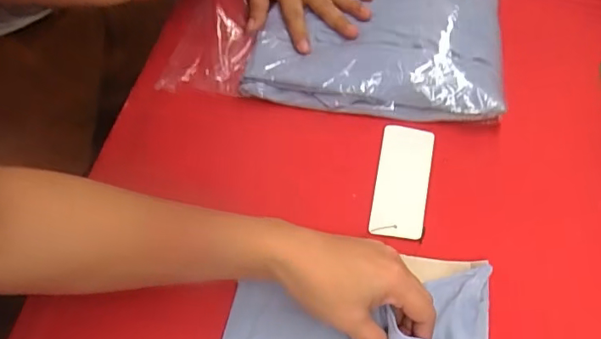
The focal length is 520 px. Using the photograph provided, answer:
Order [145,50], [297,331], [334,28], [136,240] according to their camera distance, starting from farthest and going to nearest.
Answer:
1. [145,50]
2. [334,28]
3. [297,331]
4. [136,240]

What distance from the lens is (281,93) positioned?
541 mm

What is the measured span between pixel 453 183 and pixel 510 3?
25.9 cm

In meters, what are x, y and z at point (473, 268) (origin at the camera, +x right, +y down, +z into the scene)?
(0.142, 0.081, 0.413)

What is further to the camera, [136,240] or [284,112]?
[284,112]

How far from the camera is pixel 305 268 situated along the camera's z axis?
36.3cm

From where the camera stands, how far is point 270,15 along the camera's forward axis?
1.949 feet

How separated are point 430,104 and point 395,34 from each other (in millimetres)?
90

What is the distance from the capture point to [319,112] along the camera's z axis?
0.539m

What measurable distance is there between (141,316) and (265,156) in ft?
0.649

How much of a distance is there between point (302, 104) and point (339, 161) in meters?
0.069

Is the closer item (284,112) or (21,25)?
(284,112)

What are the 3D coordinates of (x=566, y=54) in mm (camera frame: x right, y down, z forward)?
(308, -133, 578)

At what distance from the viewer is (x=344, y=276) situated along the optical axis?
0.362 metres

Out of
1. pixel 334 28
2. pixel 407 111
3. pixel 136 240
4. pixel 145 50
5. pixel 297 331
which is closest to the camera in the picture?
pixel 136 240

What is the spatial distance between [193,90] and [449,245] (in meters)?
0.304

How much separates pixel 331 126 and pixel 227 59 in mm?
134

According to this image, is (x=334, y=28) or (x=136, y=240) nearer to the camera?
(x=136, y=240)

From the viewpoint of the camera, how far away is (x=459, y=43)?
527 millimetres

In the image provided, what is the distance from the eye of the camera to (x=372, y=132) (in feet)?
1.755

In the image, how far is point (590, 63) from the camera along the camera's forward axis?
0.562 m

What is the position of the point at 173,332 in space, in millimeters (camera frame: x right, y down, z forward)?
(-120, 158, 519)

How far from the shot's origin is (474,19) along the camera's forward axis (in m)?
0.552
